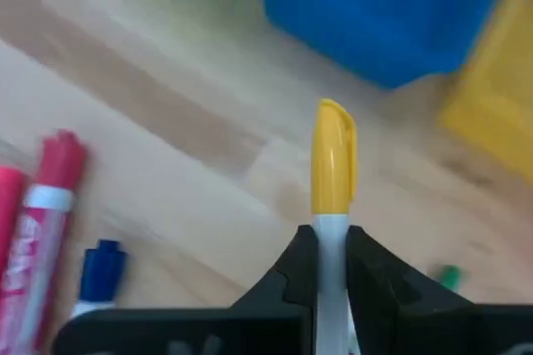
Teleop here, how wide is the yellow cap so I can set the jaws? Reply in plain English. It measures about 1.5 cm.
